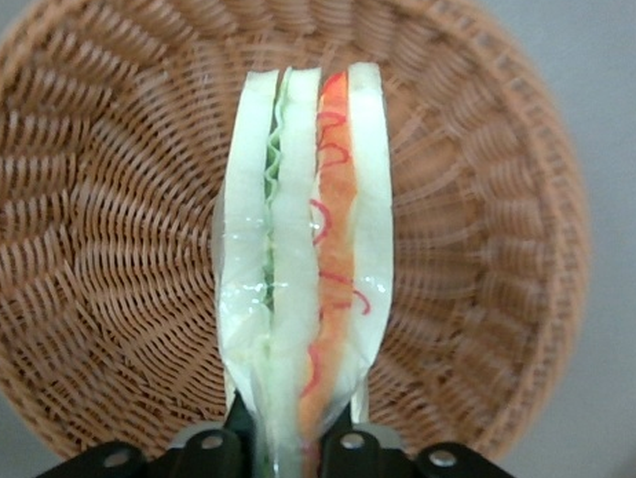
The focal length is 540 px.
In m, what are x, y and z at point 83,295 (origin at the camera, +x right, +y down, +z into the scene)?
(-0.130, 0.031, 0.301)

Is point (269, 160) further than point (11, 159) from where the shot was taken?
No

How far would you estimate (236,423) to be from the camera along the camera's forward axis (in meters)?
0.130

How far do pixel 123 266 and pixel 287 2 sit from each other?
0.161 meters

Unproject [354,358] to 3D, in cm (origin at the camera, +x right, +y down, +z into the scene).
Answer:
(0.9, 2.9, 13.1)

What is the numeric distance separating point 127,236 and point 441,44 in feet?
0.605

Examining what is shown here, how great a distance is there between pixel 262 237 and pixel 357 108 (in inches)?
1.84

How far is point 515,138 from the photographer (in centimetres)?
22.3

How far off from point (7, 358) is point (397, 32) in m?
0.241

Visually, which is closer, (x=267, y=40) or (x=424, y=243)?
(x=267, y=40)

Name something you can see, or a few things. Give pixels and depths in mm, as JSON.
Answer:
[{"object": "sandwich", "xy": [309, 248], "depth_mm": 136}, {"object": "basket", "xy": [75, 234], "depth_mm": 291}]

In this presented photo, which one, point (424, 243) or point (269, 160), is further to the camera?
point (424, 243)

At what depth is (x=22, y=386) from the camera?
271 mm

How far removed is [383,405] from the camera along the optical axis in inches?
11.70

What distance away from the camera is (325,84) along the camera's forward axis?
155mm

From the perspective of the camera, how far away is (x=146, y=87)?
0.266 metres

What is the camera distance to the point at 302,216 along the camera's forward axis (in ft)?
0.452

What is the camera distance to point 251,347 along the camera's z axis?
5.10 inches
